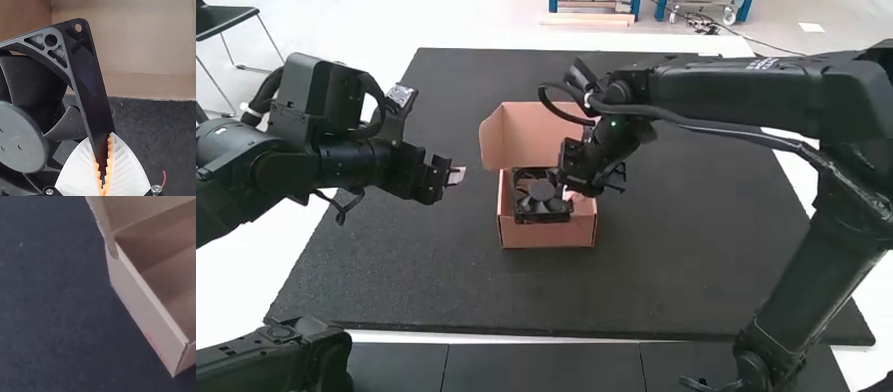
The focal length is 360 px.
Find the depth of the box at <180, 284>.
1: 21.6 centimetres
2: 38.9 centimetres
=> 2: 38.9 centimetres
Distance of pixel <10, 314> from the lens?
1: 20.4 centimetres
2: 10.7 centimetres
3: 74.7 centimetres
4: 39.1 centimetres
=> 4: 39.1 centimetres
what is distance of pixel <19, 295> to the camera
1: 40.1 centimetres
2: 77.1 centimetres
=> 1: 40.1 centimetres
